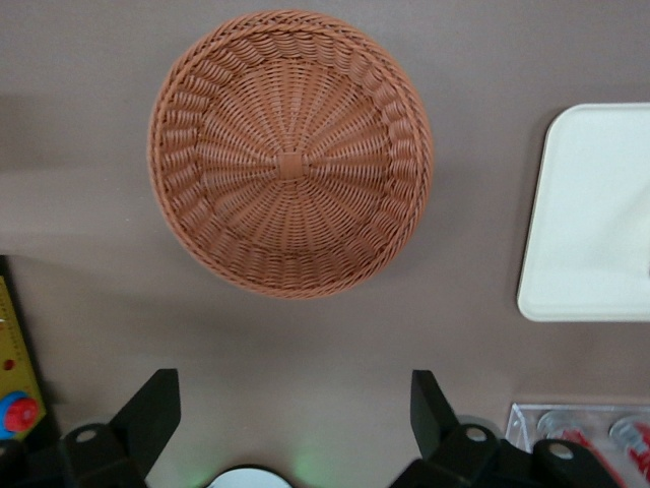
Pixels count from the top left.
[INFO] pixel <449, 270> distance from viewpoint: 19.7 inches
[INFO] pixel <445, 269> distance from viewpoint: 19.7 inches
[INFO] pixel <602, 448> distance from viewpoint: 21.8 inches
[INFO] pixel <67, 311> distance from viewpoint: 21.3 inches
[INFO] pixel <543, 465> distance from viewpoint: 3.6 inches
